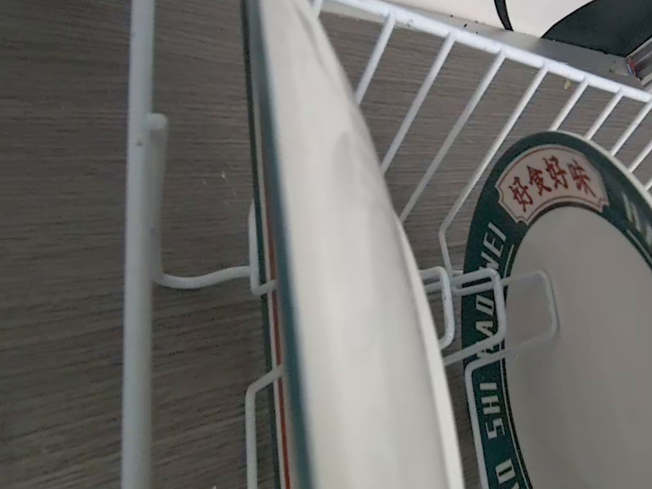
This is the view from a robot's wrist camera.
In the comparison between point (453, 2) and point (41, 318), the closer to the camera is point (41, 318).
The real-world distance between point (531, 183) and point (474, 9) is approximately 26.0 cm.
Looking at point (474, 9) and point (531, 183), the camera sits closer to point (531, 183).
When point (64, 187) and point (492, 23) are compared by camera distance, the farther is point (492, 23).
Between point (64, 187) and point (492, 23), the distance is 33.8 cm.
